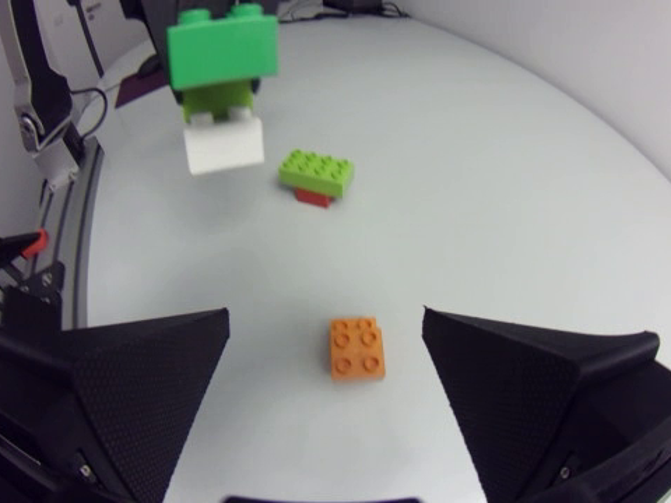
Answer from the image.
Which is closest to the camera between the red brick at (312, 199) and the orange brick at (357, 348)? orange brick
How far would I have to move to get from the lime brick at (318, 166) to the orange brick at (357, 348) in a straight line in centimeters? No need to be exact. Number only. 17
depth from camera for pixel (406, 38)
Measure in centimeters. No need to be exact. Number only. 64
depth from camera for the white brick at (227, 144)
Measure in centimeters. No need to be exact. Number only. 11
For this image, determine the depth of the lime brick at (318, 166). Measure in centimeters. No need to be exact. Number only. 28
